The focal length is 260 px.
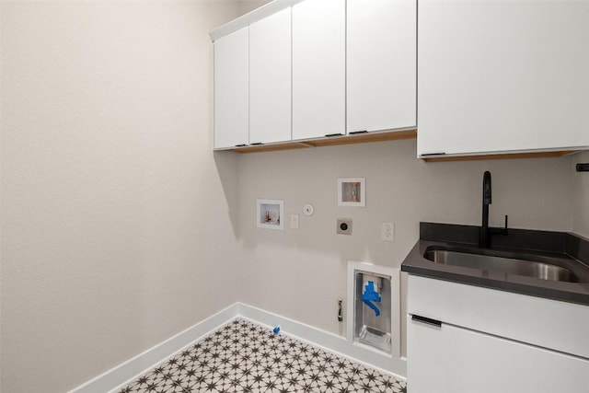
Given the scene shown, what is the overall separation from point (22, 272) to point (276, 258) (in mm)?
1474

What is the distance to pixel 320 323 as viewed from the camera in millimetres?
1920

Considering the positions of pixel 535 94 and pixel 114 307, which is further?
pixel 114 307

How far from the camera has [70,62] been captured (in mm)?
1305

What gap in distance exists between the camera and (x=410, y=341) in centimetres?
110

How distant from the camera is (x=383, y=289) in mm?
1735

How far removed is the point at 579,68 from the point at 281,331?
2.28 m

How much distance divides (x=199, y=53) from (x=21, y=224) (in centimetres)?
154

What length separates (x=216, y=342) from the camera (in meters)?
1.94

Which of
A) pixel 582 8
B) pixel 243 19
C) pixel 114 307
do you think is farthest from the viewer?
pixel 243 19

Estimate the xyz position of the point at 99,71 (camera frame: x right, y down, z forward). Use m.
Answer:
(-1.08, -0.69, 1.41)

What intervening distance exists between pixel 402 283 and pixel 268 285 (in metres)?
1.09

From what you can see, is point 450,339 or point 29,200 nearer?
point 450,339

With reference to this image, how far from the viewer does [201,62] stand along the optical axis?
6.45ft

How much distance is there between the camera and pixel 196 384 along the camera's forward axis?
1530 mm

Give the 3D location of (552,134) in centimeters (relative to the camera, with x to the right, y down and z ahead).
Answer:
(102, -24, 101)

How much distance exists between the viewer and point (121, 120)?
1.52 meters

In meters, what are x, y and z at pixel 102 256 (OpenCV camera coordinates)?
(-1.10, 0.34, 1.46)

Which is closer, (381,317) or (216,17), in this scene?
(381,317)

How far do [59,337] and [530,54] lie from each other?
99.2 inches

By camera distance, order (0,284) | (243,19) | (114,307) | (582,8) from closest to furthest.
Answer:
(582,8)
(0,284)
(114,307)
(243,19)

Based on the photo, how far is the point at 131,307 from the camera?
1595mm

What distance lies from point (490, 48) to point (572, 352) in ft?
3.84
